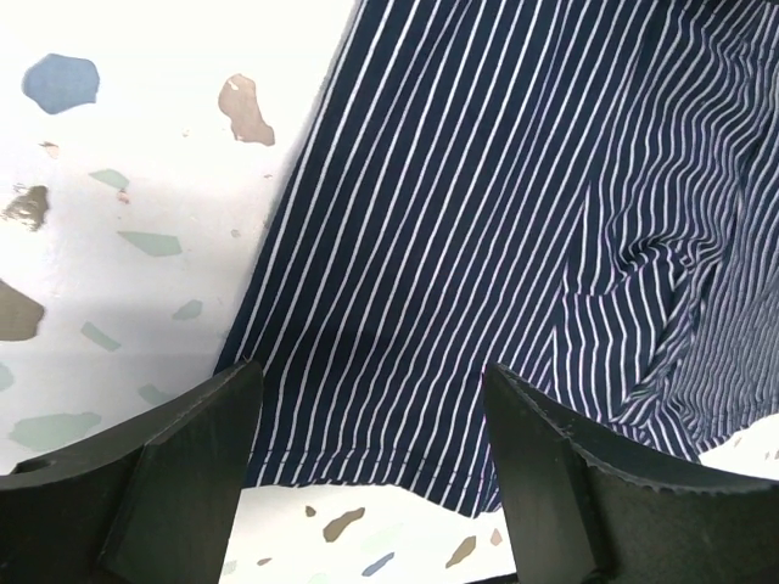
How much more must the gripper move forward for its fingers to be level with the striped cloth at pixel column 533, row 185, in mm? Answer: about 65 mm
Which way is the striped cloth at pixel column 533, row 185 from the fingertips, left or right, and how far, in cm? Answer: 5.9 cm to the right
